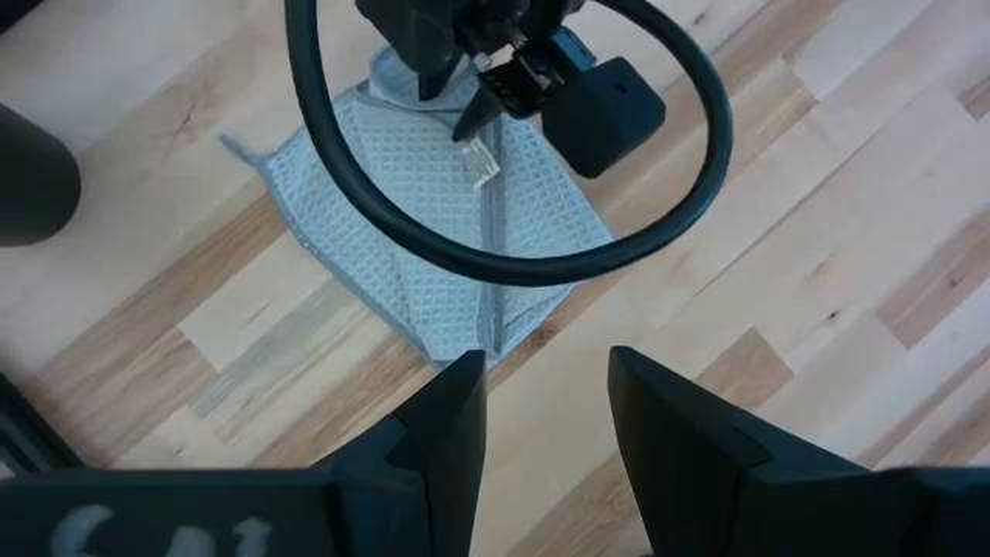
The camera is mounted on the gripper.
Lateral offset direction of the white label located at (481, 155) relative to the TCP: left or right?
left
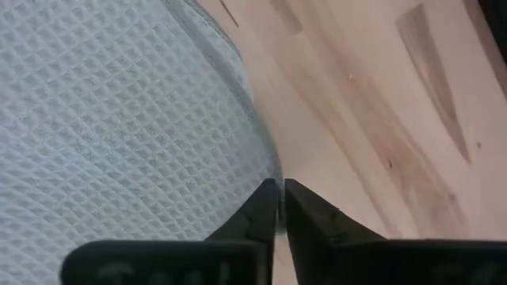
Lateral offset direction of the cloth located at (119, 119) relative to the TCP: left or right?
left
